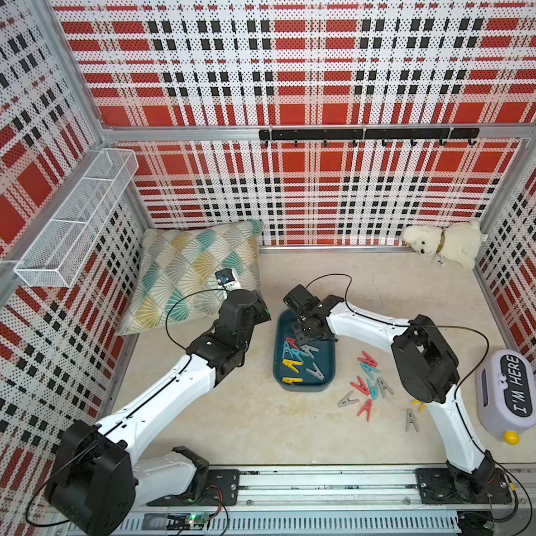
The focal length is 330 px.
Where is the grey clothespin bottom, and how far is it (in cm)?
(409, 417), 84.8 cm
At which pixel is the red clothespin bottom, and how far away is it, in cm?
(368, 406), 86.4 cm
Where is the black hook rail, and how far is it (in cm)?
(353, 135), 91.0 cm
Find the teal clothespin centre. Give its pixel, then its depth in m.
(369, 370), 0.930 m
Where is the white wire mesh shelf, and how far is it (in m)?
(59, 252), 0.705 m
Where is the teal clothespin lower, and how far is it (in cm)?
(374, 391), 89.7 cm
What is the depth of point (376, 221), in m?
1.228
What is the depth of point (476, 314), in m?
1.067
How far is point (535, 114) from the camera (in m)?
0.901
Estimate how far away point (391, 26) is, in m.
0.745
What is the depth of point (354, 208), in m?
1.178
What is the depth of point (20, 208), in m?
0.670
